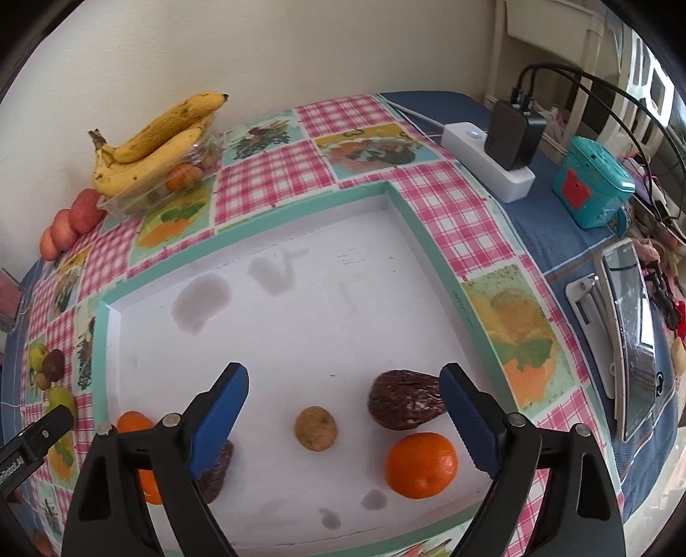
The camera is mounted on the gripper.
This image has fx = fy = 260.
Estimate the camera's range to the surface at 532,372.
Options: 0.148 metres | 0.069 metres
0.148 metres
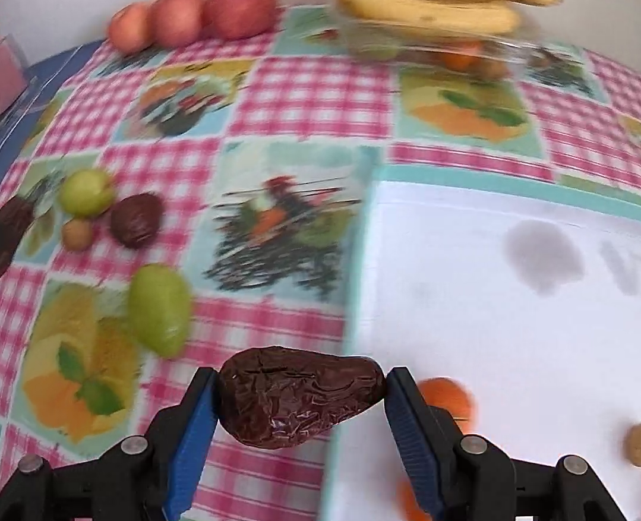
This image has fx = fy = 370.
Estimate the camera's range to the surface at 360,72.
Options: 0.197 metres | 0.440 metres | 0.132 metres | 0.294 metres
0.294 metres
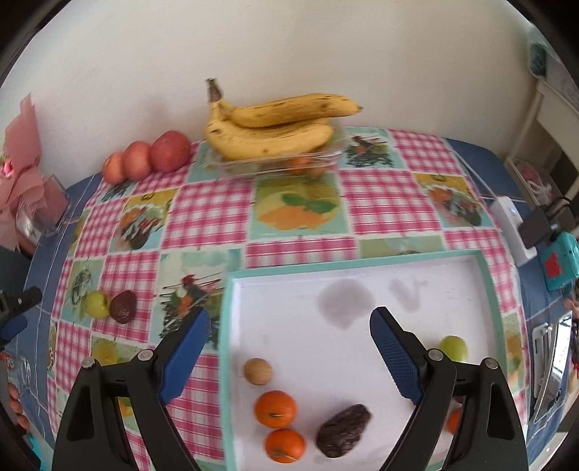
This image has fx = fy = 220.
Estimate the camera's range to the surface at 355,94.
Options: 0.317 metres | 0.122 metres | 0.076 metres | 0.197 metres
0.317 metres
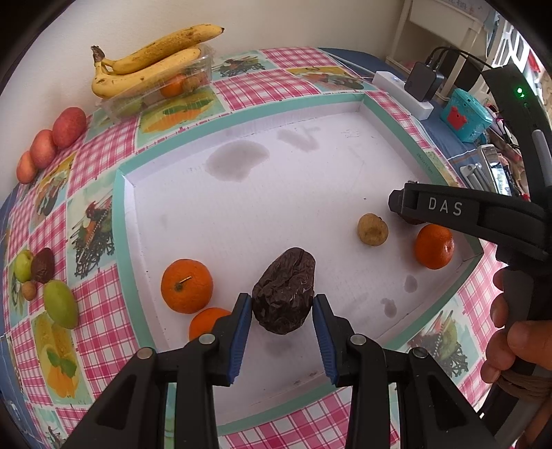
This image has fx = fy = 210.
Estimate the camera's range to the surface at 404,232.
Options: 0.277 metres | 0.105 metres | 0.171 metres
0.171 metres
